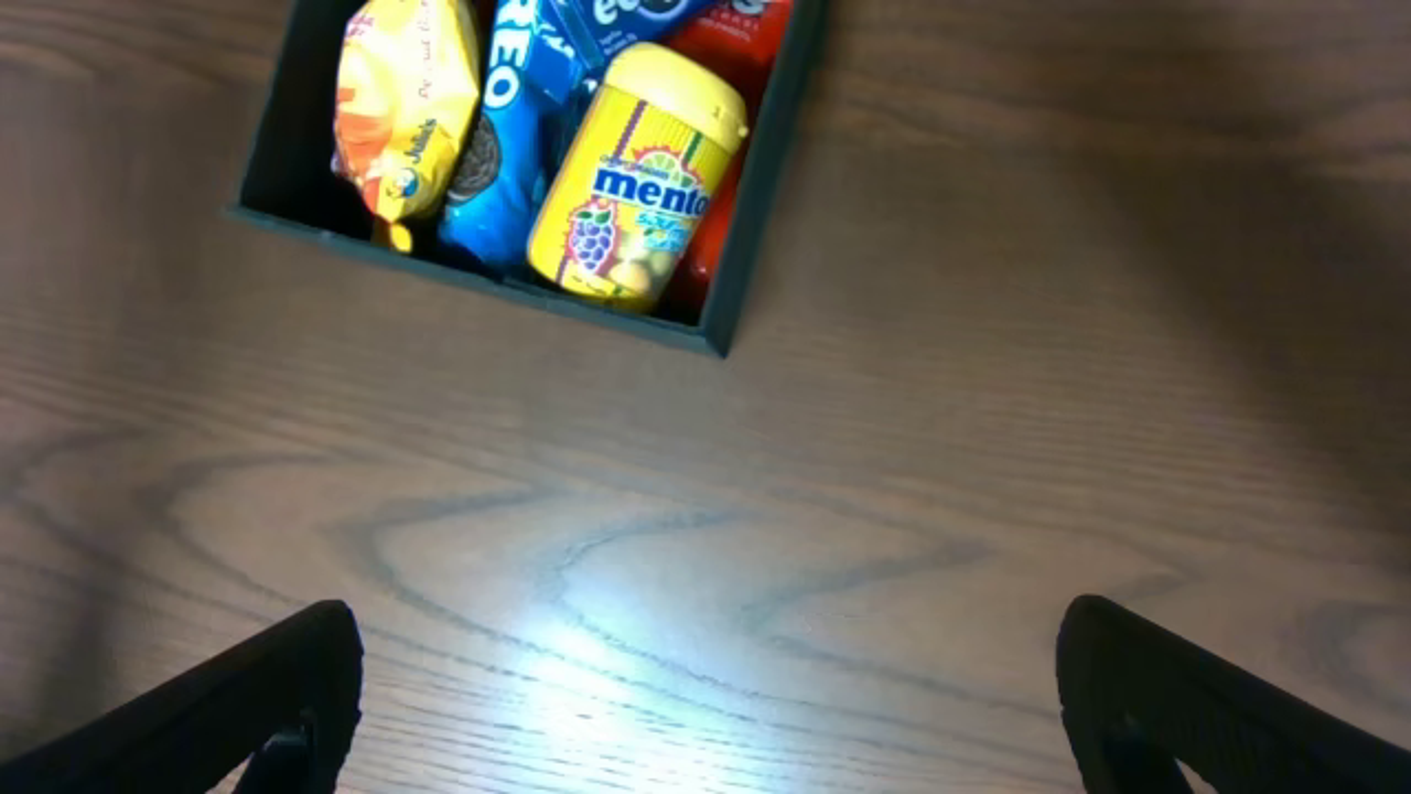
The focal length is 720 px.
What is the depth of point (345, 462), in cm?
34.8
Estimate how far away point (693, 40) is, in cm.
30.3
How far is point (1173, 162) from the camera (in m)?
0.31
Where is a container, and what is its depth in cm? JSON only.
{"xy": [296, 199], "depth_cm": 30.1}
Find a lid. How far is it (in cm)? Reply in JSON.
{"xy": [658, 76], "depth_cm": 24.9}
